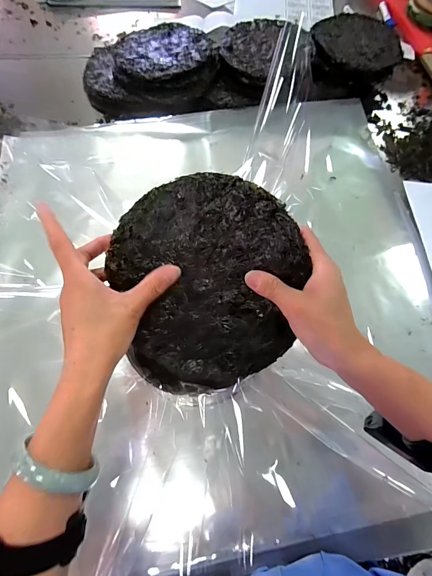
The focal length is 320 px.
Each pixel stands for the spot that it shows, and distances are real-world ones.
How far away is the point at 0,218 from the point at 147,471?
1.563ft

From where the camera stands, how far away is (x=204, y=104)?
65.0cm

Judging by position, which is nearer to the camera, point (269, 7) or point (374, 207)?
point (374, 207)

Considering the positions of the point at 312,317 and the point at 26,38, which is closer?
the point at 312,317

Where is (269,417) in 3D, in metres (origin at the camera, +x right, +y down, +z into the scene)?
(0.073, 0.178, 0.435)

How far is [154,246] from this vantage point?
315 mm

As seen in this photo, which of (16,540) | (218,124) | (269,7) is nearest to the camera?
(16,540)

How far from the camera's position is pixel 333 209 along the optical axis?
59.2cm

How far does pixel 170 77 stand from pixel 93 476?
2.180ft

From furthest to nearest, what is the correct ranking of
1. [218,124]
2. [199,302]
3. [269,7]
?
[269,7] > [218,124] > [199,302]

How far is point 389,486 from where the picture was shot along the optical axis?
365mm

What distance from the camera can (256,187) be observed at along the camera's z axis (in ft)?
0.89

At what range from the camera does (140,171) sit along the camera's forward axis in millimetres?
617

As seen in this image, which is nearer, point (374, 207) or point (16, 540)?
point (16, 540)

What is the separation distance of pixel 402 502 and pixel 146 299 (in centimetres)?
36.6

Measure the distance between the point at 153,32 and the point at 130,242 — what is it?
640mm

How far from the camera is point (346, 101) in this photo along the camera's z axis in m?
0.70

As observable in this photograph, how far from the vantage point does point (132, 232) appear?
311 mm

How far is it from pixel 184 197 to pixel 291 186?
0.25 meters

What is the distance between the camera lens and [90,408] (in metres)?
0.26

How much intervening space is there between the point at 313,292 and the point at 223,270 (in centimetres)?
8.7

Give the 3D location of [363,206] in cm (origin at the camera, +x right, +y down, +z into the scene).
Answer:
(28.3, -15.5, 60.2)

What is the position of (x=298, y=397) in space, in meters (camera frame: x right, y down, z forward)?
(0.113, 0.149, 0.431)
